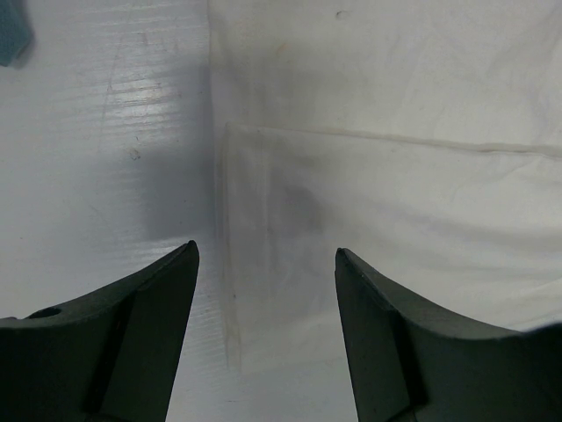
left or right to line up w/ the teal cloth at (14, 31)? Left
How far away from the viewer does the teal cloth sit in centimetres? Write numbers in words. Fourteen centimetres
